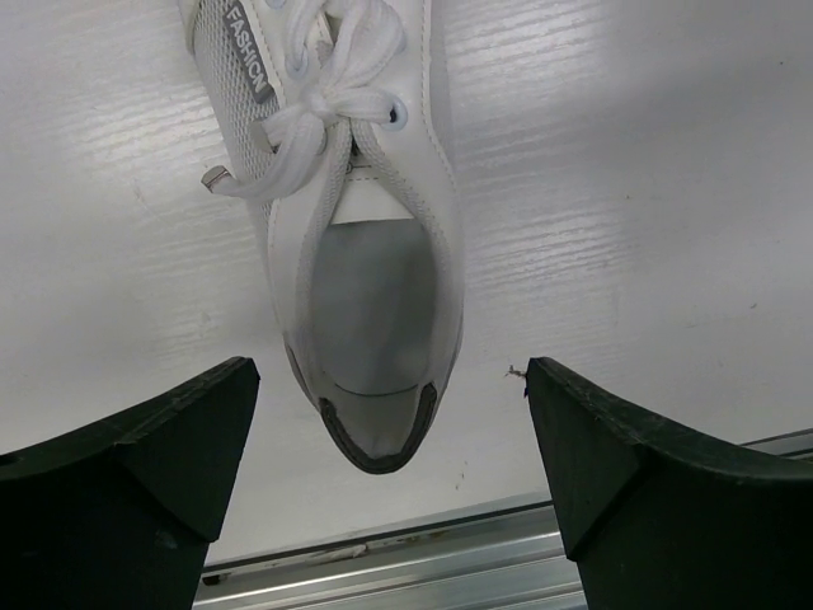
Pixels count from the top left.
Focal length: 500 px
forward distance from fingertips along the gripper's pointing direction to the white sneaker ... 3.5 centimeters
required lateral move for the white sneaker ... left
